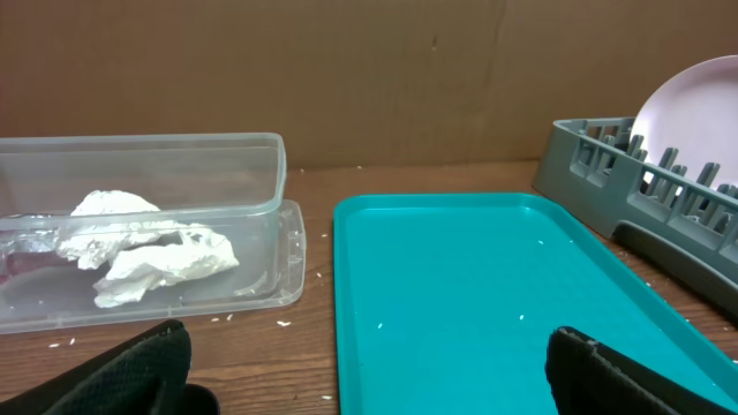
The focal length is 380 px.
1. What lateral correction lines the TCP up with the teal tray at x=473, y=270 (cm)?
right by 10.9
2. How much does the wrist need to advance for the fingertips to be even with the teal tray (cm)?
25.6
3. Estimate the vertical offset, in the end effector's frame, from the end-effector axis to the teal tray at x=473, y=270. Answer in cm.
down by 16.0
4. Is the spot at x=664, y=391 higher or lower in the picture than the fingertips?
lower
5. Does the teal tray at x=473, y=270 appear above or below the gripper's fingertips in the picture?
above
